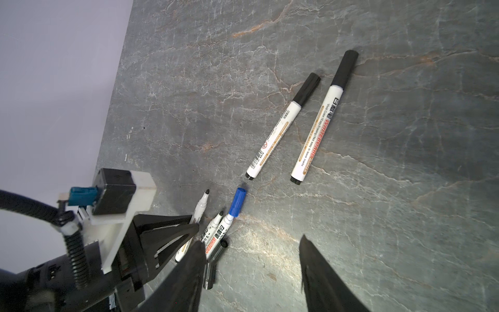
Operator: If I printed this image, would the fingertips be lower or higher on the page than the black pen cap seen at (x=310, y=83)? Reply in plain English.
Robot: In the image, the fingertips appear lower than the black pen cap seen at (x=310, y=83).
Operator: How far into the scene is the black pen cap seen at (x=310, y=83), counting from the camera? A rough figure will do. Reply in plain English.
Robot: The black pen cap seen at (x=310, y=83) is at a depth of 0.19 m.
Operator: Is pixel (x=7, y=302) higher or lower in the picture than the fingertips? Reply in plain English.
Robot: In the picture, pixel (x=7, y=302) appears lower than the fingertips.
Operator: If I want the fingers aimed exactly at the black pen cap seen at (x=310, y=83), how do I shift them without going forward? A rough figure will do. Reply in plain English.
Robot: To face the black pen cap seen at (x=310, y=83) head-on, the hand should translate 0.07 m right and 0.06 m up.
